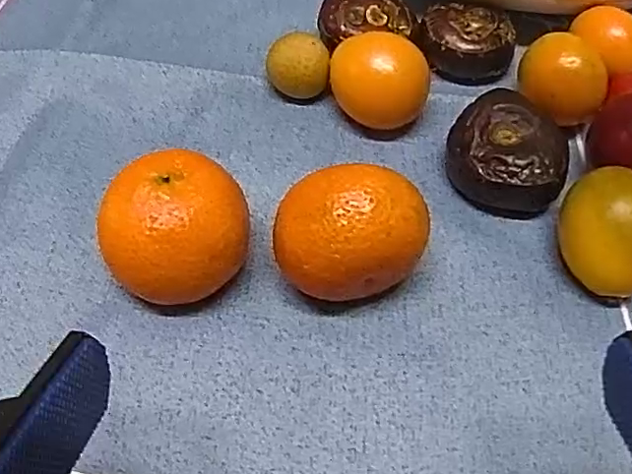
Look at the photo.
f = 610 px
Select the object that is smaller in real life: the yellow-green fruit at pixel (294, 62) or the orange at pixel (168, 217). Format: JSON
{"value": "yellow-green fruit"}

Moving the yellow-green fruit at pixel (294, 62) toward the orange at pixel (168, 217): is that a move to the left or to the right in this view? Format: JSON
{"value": "left"}

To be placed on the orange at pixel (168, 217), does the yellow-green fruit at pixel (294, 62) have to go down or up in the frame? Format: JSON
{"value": "down"}

